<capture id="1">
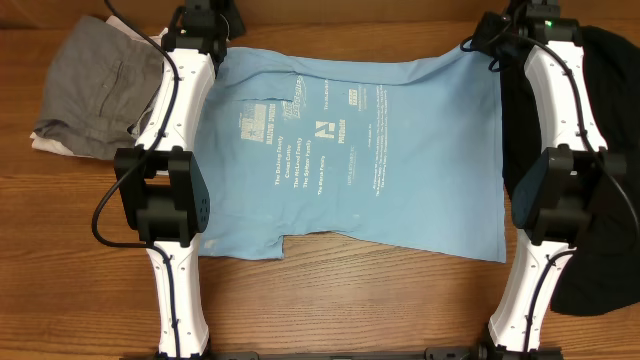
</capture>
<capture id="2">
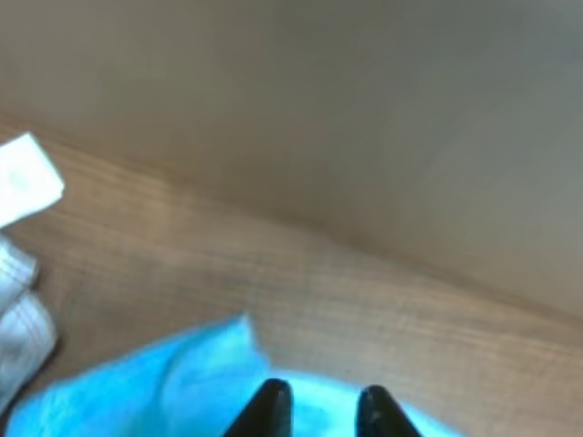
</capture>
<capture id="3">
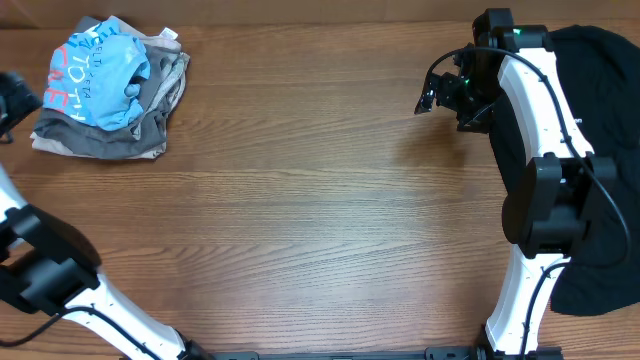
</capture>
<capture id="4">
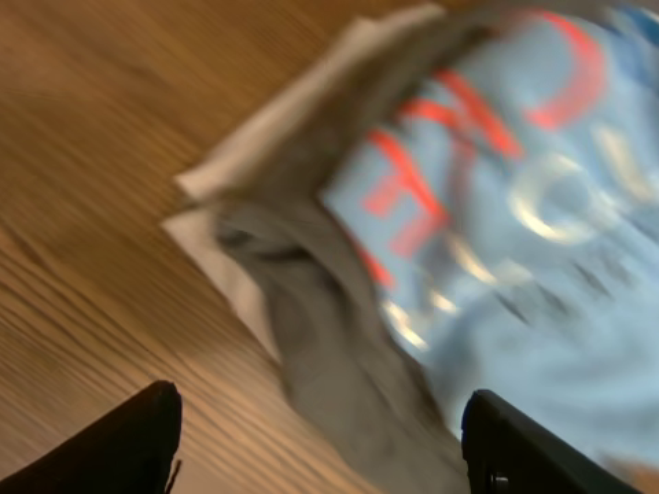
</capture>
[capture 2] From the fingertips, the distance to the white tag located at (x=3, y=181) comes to 23.0 centimeters.
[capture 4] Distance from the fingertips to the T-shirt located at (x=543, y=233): 14.2 centimeters.
